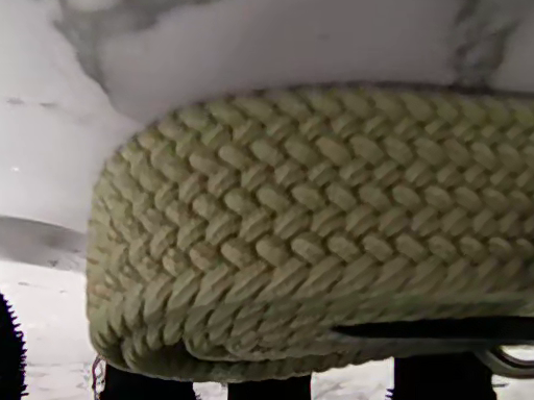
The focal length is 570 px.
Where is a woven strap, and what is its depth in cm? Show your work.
Position in the image: (311, 210)
Edge pixels: (419, 90), (461, 317)
Size in pixels = √((461 − 419)² + (317 − 90)²) = 231 px
Actual size ≈ 3.4 cm
Depth = focal length × actual size / size in pixels = 570 × 3.4 / 231 = 8.4 cm
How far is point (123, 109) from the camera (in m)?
0.087
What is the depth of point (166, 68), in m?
0.081
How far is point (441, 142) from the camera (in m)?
0.082
